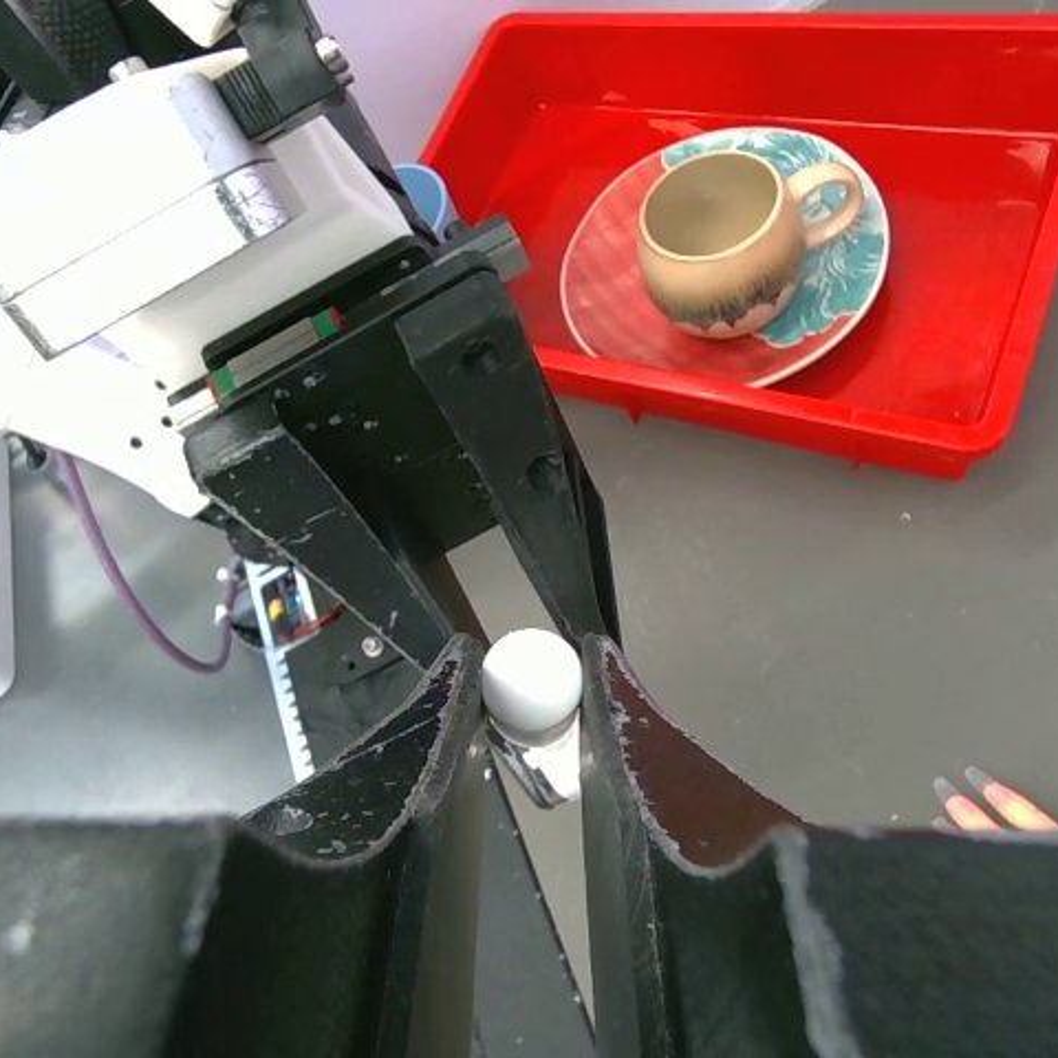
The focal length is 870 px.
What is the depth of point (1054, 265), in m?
0.445
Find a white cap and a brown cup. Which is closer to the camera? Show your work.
White cap: pixel (532, 673), depth ≈ 12.6 cm
Brown cup: pixel (699, 203), depth ≈ 53.1 cm
Comparison: 12.6 < 53.1
Closer: white cap
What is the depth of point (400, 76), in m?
0.674
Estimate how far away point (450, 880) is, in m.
0.077
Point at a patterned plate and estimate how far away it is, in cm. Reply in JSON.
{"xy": [616, 325], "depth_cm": 59.0}
